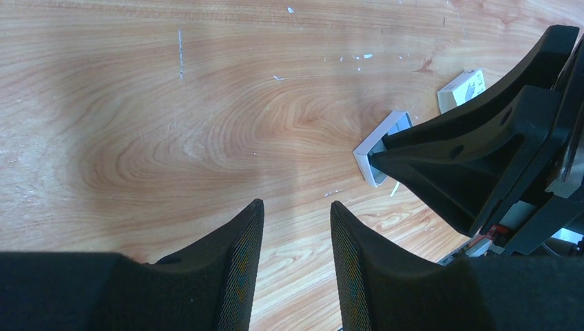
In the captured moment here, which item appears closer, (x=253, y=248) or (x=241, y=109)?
(x=253, y=248)

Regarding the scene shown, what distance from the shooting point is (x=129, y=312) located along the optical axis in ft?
0.123

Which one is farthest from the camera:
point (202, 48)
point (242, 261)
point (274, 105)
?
point (274, 105)

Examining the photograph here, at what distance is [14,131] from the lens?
0.368 ft

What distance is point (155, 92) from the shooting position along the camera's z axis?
138 millimetres

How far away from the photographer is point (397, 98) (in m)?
0.241

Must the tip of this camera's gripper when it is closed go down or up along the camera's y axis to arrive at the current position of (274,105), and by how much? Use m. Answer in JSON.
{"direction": "up", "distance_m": 0.056}

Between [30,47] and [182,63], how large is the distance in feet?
0.182

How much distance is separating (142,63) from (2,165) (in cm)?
6.6

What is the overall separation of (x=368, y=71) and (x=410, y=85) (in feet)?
0.176

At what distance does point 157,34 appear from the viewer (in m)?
0.135

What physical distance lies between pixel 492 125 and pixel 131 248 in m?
0.174

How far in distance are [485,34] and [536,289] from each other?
1.188 feet

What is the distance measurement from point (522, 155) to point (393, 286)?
0.095 m

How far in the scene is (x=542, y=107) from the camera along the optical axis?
105mm

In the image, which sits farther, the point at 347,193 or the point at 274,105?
the point at 347,193

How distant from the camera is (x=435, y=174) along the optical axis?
175 mm

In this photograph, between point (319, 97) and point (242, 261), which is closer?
point (242, 261)

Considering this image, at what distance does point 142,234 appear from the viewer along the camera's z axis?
14.4cm

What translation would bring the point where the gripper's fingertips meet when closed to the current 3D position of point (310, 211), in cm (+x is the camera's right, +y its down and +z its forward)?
(1.0, 1.1, 5.6)

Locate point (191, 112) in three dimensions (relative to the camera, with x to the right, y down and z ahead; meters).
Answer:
(-0.053, -0.028, 0.149)

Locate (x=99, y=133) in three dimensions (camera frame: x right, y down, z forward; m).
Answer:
(-0.086, -0.015, 0.128)

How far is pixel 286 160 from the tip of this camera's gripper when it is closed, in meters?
0.045

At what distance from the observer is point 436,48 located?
26.3cm

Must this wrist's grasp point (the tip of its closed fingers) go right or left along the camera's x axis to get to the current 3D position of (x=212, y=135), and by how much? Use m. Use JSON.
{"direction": "left", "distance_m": 0.044}

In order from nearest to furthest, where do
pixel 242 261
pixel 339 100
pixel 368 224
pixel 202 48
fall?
pixel 242 261 < pixel 202 48 < pixel 339 100 < pixel 368 224

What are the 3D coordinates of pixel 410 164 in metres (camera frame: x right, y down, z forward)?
(0.071, -0.003, 0.187)
